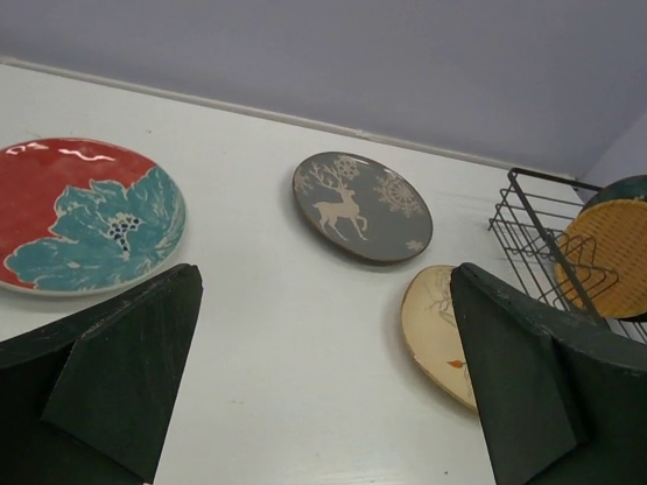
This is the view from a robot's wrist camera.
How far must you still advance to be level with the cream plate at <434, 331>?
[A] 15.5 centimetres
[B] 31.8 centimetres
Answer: [A]
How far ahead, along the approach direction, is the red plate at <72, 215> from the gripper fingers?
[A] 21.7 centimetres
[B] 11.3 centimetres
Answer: [A]
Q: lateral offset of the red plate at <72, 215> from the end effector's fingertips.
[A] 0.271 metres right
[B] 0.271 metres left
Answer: [B]
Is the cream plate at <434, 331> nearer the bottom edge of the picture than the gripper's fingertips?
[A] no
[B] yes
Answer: [B]
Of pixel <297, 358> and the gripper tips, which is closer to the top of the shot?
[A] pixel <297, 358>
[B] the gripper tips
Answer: [B]
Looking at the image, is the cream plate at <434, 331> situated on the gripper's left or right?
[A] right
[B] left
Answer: [A]
